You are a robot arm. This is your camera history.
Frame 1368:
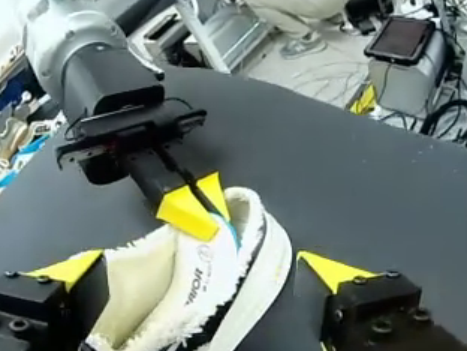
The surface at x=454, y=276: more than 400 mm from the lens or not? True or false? False
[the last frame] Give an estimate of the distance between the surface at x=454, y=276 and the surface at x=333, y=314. Approx. 140 mm
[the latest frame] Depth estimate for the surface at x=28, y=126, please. Approx. 1102 mm
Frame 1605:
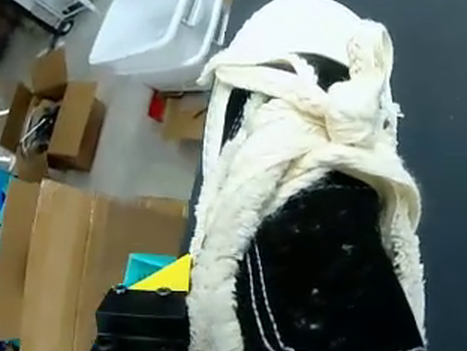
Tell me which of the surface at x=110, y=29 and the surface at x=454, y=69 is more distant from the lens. The surface at x=110, y=29
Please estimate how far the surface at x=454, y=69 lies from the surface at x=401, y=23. Approx. 118 mm
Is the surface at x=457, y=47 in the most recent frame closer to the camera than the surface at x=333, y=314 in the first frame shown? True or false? False
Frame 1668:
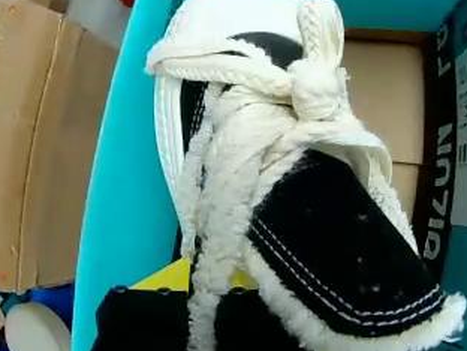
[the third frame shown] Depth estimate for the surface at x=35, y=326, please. Approx. 794 mm
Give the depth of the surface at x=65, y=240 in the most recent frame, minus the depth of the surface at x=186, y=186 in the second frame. -961 mm
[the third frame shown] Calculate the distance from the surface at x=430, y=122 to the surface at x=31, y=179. Approx. 523 mm
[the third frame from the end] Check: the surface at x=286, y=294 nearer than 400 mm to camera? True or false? True
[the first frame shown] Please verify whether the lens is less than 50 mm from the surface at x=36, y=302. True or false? False
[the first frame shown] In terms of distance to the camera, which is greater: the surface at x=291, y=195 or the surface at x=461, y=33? The surface at x=461, y=33
